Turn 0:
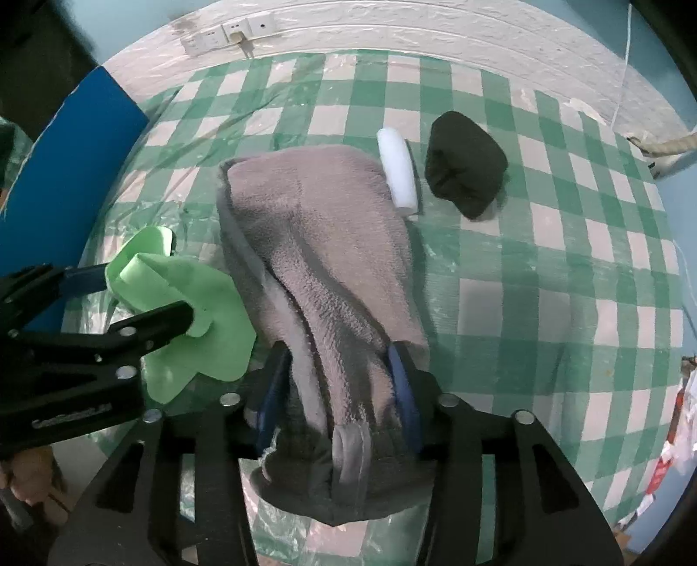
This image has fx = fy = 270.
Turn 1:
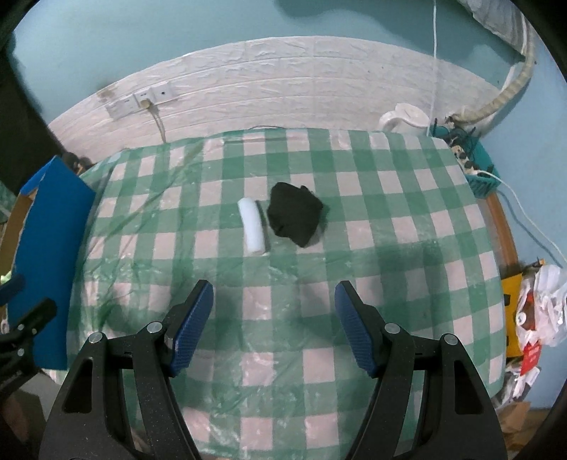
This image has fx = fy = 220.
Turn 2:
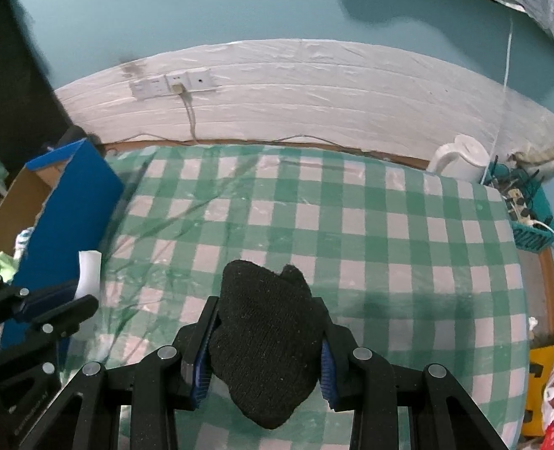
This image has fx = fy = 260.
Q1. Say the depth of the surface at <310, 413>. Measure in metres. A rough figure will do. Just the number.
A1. 0.20

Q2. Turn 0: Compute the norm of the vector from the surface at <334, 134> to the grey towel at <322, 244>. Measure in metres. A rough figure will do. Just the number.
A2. 0.11

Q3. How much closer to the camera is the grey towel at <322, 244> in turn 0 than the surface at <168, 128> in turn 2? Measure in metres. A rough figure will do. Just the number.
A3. 0.79

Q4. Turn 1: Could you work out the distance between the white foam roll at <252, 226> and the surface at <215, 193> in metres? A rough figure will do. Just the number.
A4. 0.08

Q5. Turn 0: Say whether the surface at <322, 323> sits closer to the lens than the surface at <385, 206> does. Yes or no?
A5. Yes

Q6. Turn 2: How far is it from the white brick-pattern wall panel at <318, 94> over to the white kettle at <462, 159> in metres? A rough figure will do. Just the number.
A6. 0.45

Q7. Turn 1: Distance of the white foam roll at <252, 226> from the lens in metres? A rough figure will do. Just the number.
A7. 0.24

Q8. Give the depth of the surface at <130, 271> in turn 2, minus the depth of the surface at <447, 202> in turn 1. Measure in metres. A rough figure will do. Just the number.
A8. 0.06

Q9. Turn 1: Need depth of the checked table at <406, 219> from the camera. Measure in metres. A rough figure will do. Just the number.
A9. 0.23

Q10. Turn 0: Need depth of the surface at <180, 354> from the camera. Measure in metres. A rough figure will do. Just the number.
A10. 0.15

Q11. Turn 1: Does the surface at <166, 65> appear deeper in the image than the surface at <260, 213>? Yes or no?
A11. Yes

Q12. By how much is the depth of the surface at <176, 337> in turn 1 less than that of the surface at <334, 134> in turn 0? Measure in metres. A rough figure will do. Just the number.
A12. 0.12

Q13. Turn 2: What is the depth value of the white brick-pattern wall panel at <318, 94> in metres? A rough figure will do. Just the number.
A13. 0.70

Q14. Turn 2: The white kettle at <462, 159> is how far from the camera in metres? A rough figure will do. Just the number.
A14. 0.54

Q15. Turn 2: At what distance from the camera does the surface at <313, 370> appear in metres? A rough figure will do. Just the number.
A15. 0.08

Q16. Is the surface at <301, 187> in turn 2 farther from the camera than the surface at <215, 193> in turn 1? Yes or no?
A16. Yes

